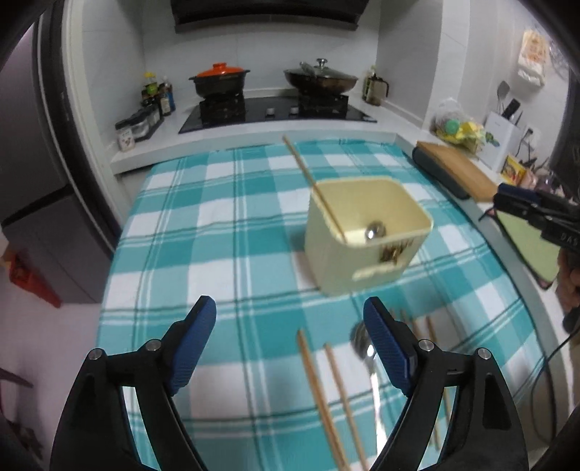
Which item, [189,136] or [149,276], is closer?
[149,276]

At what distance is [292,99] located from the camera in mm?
906

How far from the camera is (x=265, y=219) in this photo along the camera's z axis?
17.29 inches

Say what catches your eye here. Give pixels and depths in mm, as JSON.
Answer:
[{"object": "polished round spoon bowl", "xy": [375, 230], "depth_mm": 399}, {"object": "shiny metal spoon", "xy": [364, 348], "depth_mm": 261}, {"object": "soft teal-and-white checked cloth", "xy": [203, 232], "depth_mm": 412}]

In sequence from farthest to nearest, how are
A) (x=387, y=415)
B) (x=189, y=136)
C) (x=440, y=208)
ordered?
(x=189, y=136)
(x=440, y=208)
(x=387, y=415)

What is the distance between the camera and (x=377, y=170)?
23.36 inches

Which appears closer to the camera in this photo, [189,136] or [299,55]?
[189,136]

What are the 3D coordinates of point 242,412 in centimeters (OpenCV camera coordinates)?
(-5.7, 21.3, 21.2)

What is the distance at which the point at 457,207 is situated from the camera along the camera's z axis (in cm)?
50.3

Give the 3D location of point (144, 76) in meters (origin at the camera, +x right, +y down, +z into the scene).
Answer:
(-0.684, -0.780, 0.684)

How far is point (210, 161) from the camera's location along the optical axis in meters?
0.593

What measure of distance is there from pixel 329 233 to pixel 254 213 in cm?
23.0

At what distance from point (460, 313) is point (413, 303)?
107 millimetres

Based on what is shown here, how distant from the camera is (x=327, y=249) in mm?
274

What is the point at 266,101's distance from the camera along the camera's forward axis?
0.873m

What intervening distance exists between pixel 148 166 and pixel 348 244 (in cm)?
68.9

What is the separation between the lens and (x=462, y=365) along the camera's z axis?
5.6 cm

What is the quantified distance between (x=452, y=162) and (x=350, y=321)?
23.54 inches
